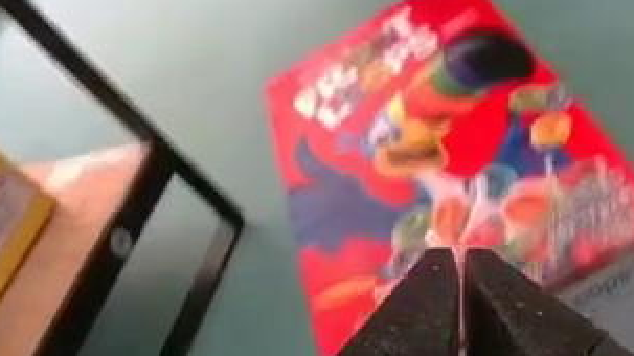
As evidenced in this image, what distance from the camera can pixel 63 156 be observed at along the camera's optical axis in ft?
1.192

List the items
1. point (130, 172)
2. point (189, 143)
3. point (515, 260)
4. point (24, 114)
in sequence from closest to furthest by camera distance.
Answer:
point (515, 260), point (130, 172), point (189, 143), point (24, 114)

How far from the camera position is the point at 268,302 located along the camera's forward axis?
211 mm

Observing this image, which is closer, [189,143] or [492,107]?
[492,107]

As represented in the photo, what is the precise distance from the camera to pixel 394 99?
163mm

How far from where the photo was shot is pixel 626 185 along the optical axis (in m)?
0.112

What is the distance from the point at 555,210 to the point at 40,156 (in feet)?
1.063

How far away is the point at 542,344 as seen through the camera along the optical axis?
2.78 inches

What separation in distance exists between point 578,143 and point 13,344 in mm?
155

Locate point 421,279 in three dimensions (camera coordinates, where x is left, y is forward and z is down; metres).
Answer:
(-0.014, 0.091, 0.014)

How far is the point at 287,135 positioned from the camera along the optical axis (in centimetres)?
18.2

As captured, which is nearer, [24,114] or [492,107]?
[492,107]

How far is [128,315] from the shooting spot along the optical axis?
247mm

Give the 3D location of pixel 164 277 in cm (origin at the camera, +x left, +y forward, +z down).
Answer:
(5.3, 25.0, 3.5)

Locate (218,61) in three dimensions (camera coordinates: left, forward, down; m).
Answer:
(0.046, 0.336, -0.057)

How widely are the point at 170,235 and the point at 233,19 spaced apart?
0.141 meters

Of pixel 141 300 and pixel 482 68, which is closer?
pixel 482 68

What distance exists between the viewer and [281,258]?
0.723 feet

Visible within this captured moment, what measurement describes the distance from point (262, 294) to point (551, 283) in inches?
4.81

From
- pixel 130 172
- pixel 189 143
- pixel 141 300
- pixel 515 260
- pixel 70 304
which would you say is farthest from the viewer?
pixel 189 143

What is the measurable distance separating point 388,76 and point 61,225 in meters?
0.114

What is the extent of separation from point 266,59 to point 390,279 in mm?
201

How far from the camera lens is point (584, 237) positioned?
0.357 feet
